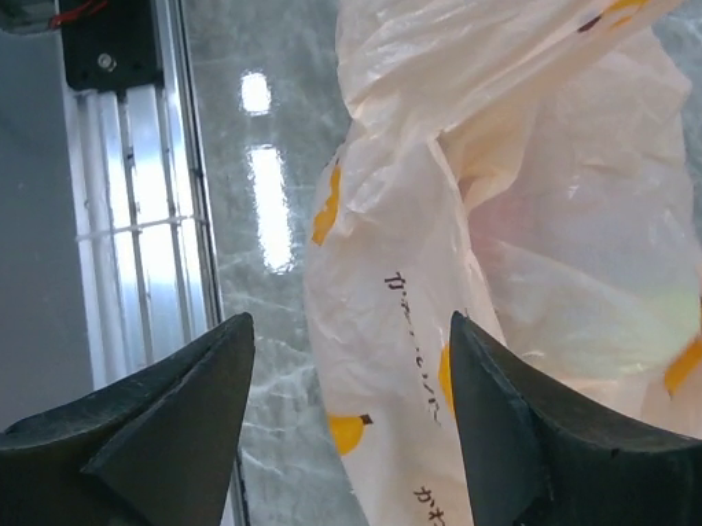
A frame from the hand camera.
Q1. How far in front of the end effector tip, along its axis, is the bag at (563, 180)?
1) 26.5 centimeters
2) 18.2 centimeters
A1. 2)

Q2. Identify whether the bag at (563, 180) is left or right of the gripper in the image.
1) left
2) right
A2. 2)

